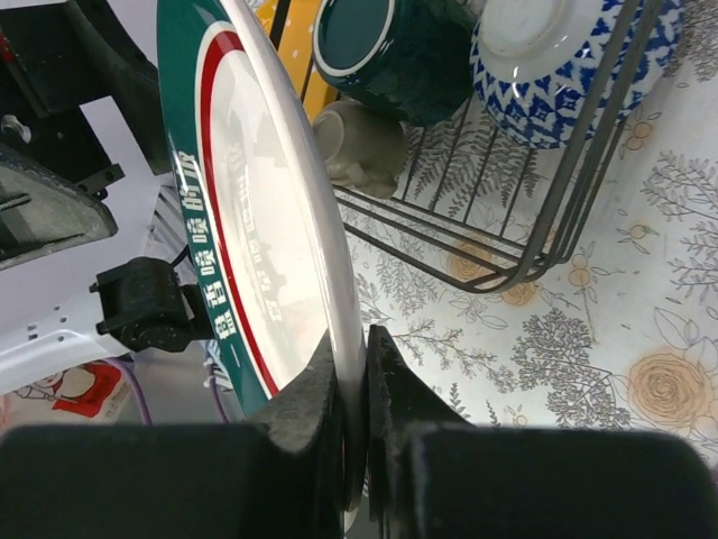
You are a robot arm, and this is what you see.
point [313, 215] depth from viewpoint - 10.7 cm.
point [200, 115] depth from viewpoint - 21.5 cm.
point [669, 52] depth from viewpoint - 24.3 cm.
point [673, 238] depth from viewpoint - 26.4 cm.
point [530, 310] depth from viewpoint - 32.1 cm.
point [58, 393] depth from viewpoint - 72.5 cm.
